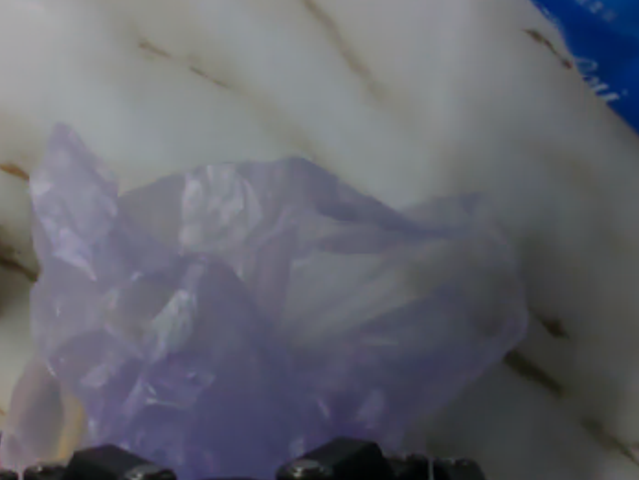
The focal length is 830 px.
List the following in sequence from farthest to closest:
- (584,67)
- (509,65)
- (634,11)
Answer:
(509,65) → (584,67) → (634,11)

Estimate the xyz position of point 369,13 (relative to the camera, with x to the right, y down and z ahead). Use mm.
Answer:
(19, -87, 323)

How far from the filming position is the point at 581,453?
1.270 ft

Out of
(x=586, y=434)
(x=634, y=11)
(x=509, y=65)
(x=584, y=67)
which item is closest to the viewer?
(x=634, y=11)

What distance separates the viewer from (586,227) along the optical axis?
34.6cm

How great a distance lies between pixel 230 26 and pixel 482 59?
0.326 feet

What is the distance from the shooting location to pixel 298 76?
0.336 metres

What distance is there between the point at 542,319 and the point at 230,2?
0.185 meters

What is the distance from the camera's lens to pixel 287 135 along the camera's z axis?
1.135 ft

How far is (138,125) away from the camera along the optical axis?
0.353 metres

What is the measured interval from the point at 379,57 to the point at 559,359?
15.2 cm

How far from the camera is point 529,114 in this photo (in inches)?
13.04

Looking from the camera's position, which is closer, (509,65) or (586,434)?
(509,65)

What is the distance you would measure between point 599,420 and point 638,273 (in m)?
0.072

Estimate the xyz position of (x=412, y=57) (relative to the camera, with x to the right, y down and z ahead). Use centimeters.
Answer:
(3.6, -7.1, 32.8)

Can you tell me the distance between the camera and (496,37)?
321 millimetres

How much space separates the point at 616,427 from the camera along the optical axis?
0.380m

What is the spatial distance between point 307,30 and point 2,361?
231 mm

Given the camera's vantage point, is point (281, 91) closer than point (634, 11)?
No

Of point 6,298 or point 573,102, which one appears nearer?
point 573,102

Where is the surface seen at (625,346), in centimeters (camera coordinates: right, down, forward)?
(12.7, 4.4, 36.4)

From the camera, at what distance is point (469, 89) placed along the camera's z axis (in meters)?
0.330

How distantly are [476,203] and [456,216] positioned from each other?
13mm
